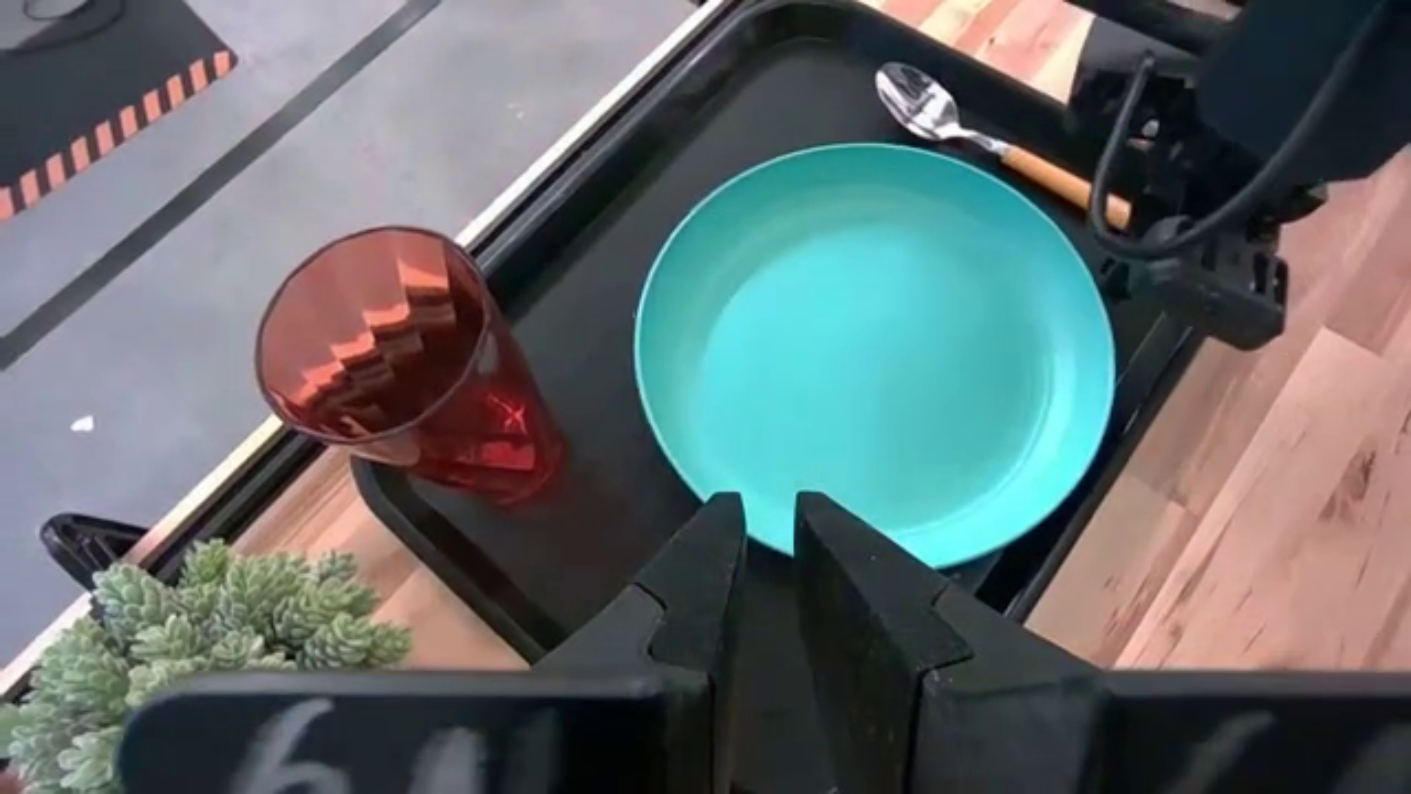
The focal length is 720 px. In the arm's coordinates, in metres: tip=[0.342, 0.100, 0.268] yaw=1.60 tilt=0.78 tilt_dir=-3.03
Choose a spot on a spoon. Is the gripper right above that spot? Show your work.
Spoon: pixel (949, 122)
Going straight down, the gripper lands at: (774, 666)
Error right in the picture ≈ 0.125 m
Error up in the picture ≈ 0.332 m
Picture right, in the arm's axes = (cos(yaw), sin(yaw)) = (cos(1.60), sin(1.60)) = (-0.029, 1.000)
Picture up, in the arm's axes = (-sin(yaw), cos(yaw)) = (-1.000, -0.029)
Move = error right * picture right + error up * picture up = 0.125 * (-0.029, 1.000) + 0.332 * (-1.000, -0.029) = (-0.336, 0.115) m
Goal = tip + move = (0.342, 0.100) + (-0.336, 0.115) = (0.006, 0.215) m
Distance to move = sqrt((-0.336)^2 + 0.115^2) = 0.355 m
Lined up (within 0.02 m)? 0.355 >= 0.02, so no
